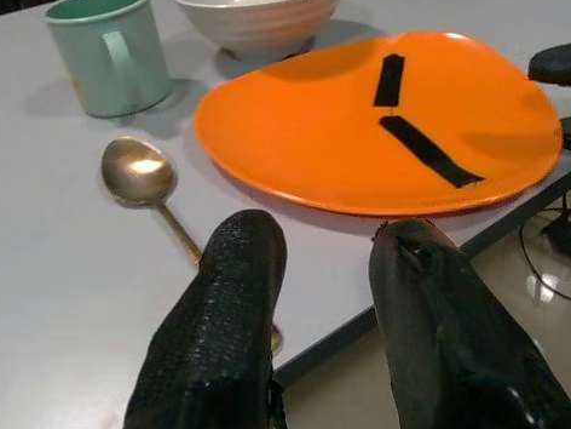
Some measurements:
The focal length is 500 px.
Verify: the spot at (349, 136) has smaller depth from the camera than the spot at (110, 296).
Answer: No
How far away from the viewer does the spot at (345, 233) sit (meters)? A rough figure will do. Just the number.
Answer: 0.26
Say the depth of the spot at (520, 90). Answer in meters. A rough figure will do. Just the number.
Answer: 0.32
Where along the depth axis is the spot at (298, 83), counting from the camera (meters)? A rough figure will do. Just the number.
Answer: 0.38
depth check: the spot at (522, 119) vs the spot at (76, 308), which is farther
Answer: spot at (522, 119)
